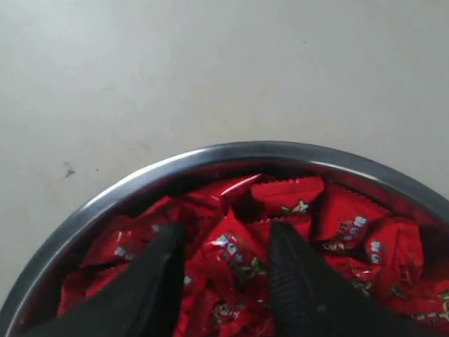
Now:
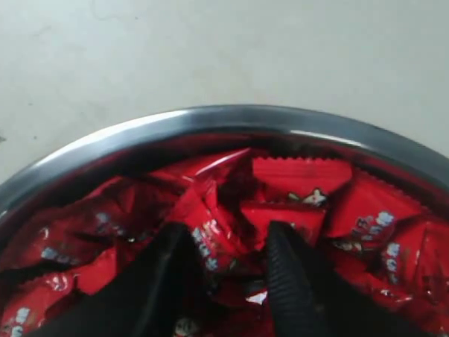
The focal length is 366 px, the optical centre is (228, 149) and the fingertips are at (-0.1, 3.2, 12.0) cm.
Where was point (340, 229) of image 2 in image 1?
[327, 232]
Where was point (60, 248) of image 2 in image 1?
[128, 248]
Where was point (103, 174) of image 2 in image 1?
[154, 195]
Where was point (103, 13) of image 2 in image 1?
[149, 73]
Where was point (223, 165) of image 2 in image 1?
[240, 186]
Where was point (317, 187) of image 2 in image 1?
[301, 199]
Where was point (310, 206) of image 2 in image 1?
[298, 214]
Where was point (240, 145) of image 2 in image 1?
[253, 170]
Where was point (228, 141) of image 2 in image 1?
[244, 167]
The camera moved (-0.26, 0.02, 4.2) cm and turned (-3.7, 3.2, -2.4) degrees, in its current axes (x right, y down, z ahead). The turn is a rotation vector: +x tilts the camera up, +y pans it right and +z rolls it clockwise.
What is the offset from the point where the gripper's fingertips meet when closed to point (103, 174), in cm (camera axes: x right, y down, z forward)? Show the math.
In image 1: (154, 195)
Lens distortion: small
Corrected for the turn = (154, 195) rotated by (3.7, -3.2, 2.4) degrees = (132, 168)
Disparity in x = 132 - 103 = 29 px
Pixels from centre = 132 - 228 = -96 px
Depth = (focal length · move right - pixels from centre · move ahead) / disparity = (366 · (-0.26) - (-96) · 4.2) / 29 = (-95.16 - (-403.2)) / 29 = 308.04 / 29 = 10.6 cm
Right of the camera = (x - centre x) · depth / focal length = (103 - 228) · 10.6 / 366 = -3.6 cm
Down from the camera = (y - centre y) · depth / focal length = (174 - 149) · 10.6 / 366 = 0.7 cm
From the fingertips = (right, down, depth) - fingertips = (-3.6, 0.7, 10.6) - (-0.1, 3.2, 12.0) = (-3.5, -2.5, -1.4) cm
Would the fingertips close on that exact spot? no
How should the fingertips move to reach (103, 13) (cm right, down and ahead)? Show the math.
In image 1: (149, 73)
Lens distortion: small
Corrected for the turn = (149, 73) rotated by (3.7, -3.2, 2.4) degrees = (130, 43)
Disparity in y = 43 - 13 = 30 px
Pixels from centre = 43 - 149 = -106 px
Depth = (focal length · move down - pixels from centre · move ahead) / disparity = (366 · 0.02 - (-106) · 4.2) / 30 = (7.32 - (-445.2)) / 30 = 452.52 / 30 = 15.1 cm
Right of the camera = (x - centre x) · depth / focal length = (103 - 228) · 15.1 / 366 = -5.2 cm
Down from the camera = (y - centre y) · depth / focal length = (13 - 149) · 15.1 / 366 = -5.6 cm
From the fingertips = (right, down, depth) - fingertips = (-5.2, -5.6, 15.1) - (-0.1, 3.2, 12.0) = (-5.1, -8.8, 3.1) cm
Would the fingertips close on that exact spot? no
